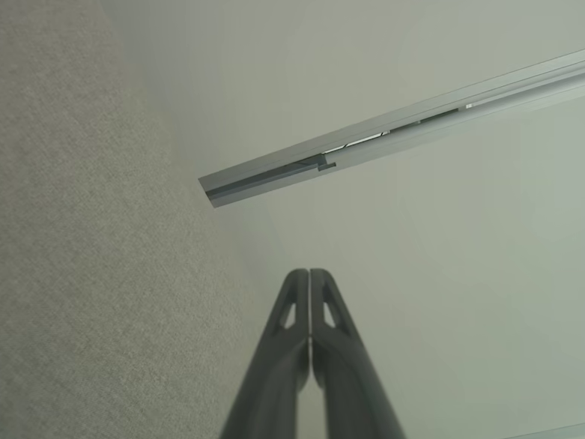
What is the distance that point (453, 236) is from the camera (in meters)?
0.751

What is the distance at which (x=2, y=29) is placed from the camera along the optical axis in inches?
8.09

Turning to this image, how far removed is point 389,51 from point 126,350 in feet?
1.904

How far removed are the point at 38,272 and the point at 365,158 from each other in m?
0.593

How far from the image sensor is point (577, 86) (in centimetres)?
60.5

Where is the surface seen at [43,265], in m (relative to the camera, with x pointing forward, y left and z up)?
(0.177, 0.117, -0.022)

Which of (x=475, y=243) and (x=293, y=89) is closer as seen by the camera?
(x=293, y=89)

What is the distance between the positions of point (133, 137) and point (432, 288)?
0.707 m

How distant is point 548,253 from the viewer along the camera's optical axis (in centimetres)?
75.6

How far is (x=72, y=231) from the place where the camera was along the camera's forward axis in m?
0.200

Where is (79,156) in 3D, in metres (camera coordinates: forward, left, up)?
(0.227, 0.126, 0.037)

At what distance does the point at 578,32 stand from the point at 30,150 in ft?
2.450

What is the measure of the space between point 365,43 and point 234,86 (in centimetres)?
22.2

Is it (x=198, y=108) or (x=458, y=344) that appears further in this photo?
(x=458, y=344)

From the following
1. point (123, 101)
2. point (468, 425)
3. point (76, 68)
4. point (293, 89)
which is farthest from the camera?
point (468, 425)

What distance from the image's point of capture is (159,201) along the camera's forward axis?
0.300 m

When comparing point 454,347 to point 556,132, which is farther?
point 454,347

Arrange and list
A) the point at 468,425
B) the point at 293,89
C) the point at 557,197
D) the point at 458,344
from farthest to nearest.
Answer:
1. the point at 468,425
2. the point at 458,344
3. the point at 557,197
4. the point at 293,89

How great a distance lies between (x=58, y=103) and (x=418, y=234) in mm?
668

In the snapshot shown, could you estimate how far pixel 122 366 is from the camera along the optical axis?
19.9 centimetres

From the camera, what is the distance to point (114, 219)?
23.7 cm

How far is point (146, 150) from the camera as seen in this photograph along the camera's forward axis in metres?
0.315

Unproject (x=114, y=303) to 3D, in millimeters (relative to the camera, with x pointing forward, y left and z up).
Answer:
(211, 101, -48)
